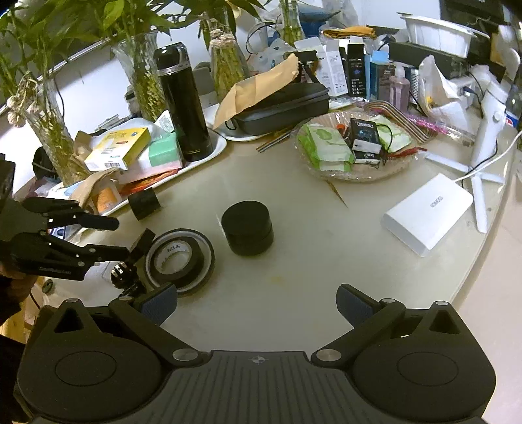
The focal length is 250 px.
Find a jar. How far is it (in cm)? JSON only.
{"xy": [247, 227], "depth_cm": 27.3}
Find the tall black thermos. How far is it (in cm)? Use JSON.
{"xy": [184, 104], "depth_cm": 39.4}
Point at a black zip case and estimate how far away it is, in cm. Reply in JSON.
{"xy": [284, 104], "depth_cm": 43.1}
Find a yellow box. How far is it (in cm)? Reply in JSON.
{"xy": [119, 148], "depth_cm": 38.3}
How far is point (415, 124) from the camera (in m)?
0.408
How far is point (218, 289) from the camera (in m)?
0.272
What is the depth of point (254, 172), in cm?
41.9
